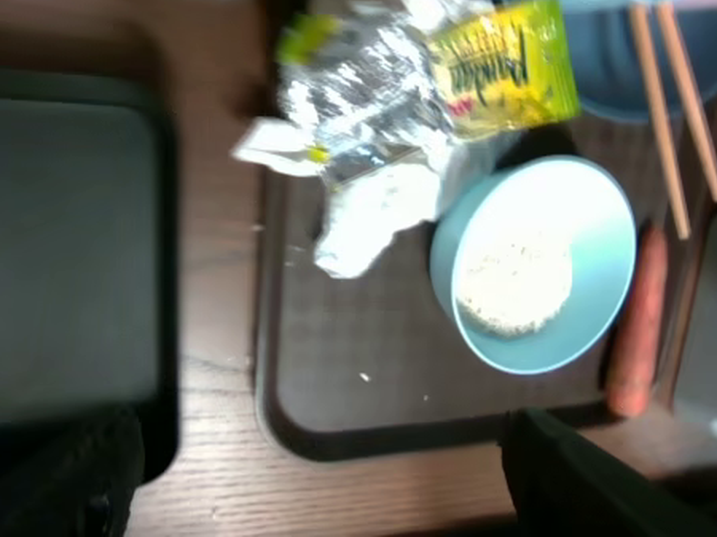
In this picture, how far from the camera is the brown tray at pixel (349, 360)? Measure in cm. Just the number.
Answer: 30.8
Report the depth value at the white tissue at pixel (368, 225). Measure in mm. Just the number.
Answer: 273
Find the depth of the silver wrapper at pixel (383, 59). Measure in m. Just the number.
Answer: 0.232
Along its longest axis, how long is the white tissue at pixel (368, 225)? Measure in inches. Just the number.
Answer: 2.9
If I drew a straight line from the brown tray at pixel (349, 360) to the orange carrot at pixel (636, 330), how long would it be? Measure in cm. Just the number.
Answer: 20.4
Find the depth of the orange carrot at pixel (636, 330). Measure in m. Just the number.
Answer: 0.351
